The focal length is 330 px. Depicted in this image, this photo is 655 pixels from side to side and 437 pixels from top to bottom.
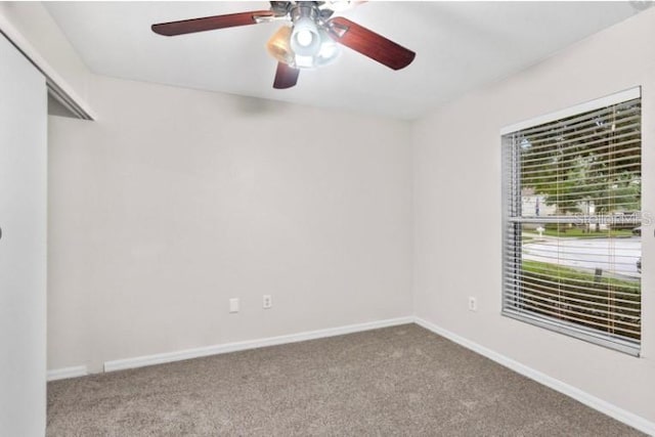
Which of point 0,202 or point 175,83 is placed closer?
point 0,202

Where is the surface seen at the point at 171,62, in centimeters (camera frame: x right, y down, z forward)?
(-110, -110, 237)

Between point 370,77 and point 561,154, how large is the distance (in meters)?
1.48

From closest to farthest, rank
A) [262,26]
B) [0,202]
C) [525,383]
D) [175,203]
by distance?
[0,202] → [262,26] → [525,383] → [175,203]

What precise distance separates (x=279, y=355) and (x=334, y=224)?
1308 mm

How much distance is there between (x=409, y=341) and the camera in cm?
313

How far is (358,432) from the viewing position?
185cm

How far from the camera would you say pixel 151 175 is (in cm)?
269

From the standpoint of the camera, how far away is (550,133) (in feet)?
7.85

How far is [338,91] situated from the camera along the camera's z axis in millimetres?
2885

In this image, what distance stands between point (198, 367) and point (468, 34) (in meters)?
3.00

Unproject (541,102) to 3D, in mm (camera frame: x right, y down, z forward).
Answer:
(1524, -822, 2375)

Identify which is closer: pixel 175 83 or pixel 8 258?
pixel 8 258

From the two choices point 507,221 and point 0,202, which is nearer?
point 0,202

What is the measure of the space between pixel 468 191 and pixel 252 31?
85.9 inches

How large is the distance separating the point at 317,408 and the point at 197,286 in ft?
4.68

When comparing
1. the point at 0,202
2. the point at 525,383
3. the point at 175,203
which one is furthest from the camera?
the point at 175,203

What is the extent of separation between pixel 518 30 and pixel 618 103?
2.41 ft

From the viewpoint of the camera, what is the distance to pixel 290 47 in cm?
153

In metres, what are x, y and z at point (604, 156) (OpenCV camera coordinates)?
(1.71, -0.39, 2.07)

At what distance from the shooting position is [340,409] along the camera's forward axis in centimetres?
205

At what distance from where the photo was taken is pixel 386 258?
361 cm

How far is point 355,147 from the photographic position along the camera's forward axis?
3451 millimetres
